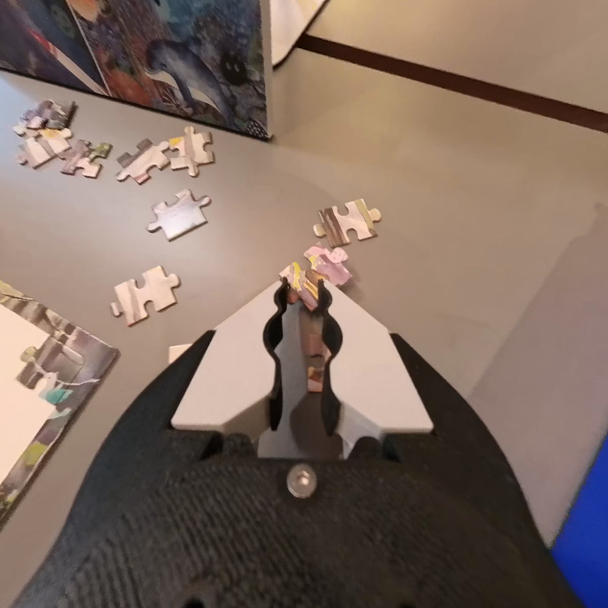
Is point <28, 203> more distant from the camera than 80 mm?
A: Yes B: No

A: Yes

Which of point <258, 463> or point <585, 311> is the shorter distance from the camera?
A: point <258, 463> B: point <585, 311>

A: point <258, 463>

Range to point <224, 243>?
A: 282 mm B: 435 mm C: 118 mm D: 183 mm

D: 183 mm

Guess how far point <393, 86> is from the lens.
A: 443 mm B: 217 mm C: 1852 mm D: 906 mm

B: 217 mm

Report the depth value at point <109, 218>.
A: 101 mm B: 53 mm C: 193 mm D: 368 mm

C: 193 mm

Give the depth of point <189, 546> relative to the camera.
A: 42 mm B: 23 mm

A: 42 mm

